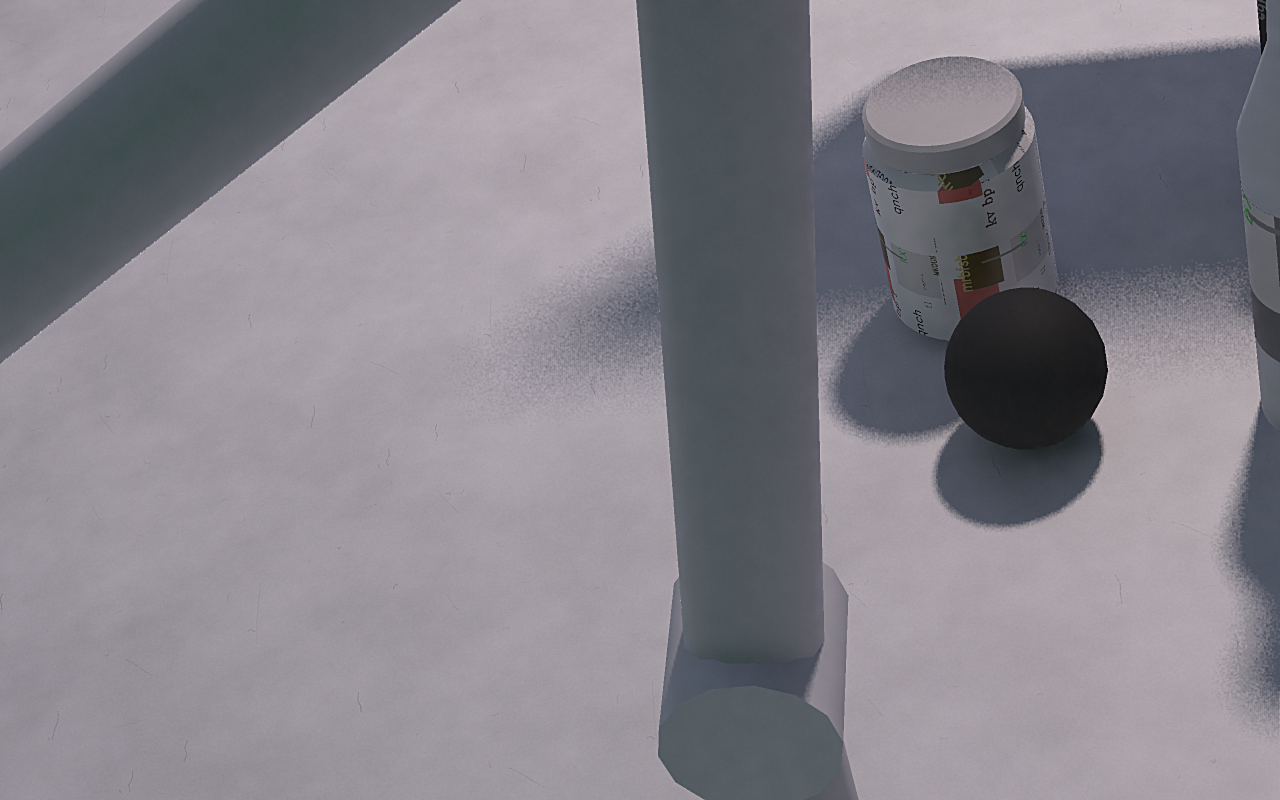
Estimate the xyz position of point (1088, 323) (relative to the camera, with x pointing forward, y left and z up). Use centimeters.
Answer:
(107.2, -18.2, 3.1)

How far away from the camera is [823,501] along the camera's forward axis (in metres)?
1.104

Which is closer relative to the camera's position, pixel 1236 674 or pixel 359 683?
pixel 1236 674

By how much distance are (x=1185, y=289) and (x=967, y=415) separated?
0.141 m

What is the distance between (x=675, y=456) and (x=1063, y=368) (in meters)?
0.352

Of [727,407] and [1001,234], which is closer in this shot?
[727,407]

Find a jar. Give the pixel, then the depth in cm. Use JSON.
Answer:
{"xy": [955, 189], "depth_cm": 109.8}

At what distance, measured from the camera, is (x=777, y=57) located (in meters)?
0.645

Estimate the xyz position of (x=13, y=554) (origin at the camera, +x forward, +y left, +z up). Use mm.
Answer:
(1196, 284, -70)

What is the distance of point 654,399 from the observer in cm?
117.8

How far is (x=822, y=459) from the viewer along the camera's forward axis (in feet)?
3.688

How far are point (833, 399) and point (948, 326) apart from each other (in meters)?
0.059

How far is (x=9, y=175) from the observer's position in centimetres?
67.2

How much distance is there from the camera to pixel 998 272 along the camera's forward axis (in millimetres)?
1129

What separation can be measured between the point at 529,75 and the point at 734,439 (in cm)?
70.9

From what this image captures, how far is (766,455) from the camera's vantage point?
2.388ft

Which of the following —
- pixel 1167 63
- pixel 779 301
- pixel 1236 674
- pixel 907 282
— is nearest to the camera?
pixel 779 301

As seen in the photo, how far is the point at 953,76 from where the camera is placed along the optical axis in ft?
3.690
